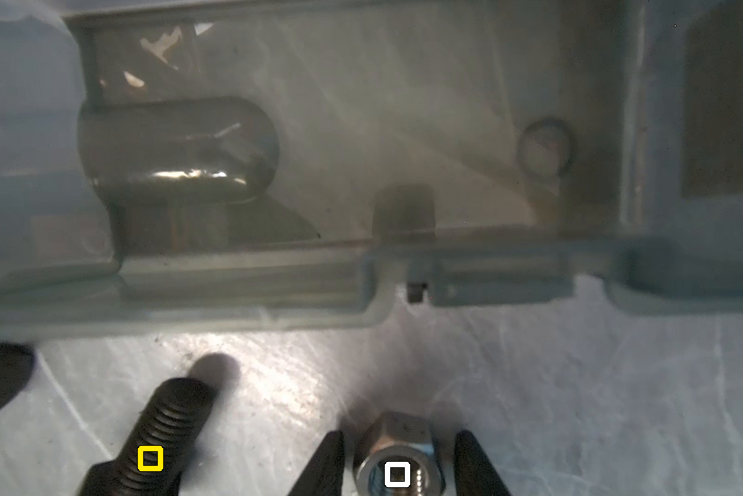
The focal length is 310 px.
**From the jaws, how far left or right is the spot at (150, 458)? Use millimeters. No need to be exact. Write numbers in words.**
Left: sixty-five millimetres.

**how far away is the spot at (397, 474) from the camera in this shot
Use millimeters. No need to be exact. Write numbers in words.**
Ninety-four millimetres.

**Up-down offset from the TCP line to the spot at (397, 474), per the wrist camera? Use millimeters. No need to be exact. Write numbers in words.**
Down: six millimetres.

